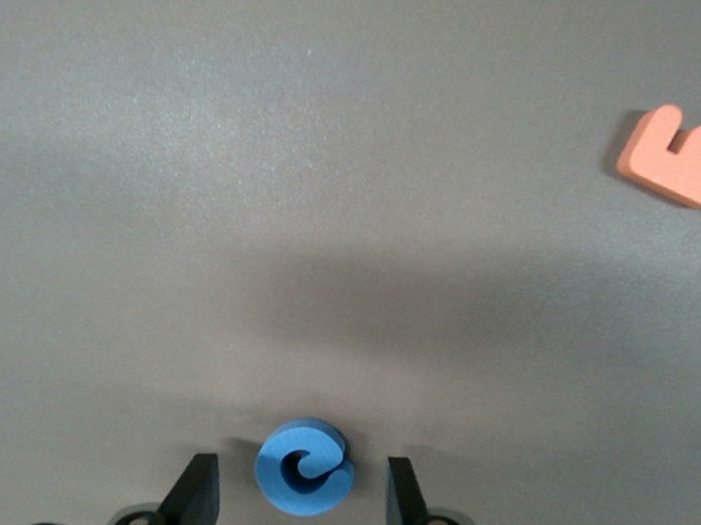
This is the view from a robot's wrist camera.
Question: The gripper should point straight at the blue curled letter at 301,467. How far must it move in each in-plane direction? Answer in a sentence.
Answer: The alignment correction needed for the blue curled letter at 301,467 in the gripper frame is 0.0 cm to the right and 1.0 cm up.

